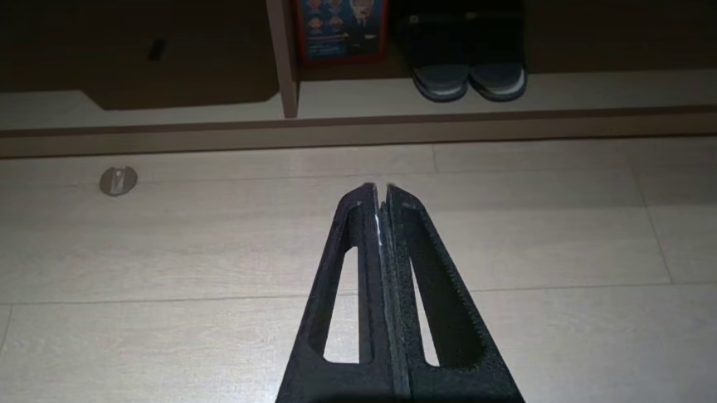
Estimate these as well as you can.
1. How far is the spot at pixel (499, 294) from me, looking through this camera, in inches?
~29.3 inches.
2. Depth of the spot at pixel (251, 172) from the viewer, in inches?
~32.9 inches.
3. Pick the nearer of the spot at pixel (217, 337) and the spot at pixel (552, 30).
The spot at pixel (217, 337).
